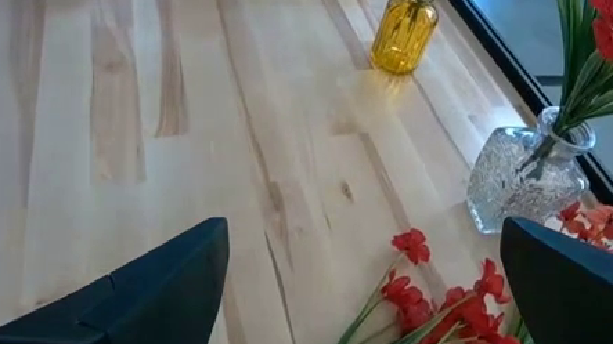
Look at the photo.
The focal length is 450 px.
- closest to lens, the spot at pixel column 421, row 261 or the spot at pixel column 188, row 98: spot at pixel column 421, row 261
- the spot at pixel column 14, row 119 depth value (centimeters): 40
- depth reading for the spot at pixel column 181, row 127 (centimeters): 43
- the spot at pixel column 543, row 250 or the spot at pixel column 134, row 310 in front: spot at pixel column 134, row 310
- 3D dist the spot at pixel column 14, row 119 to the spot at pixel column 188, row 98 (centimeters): 15
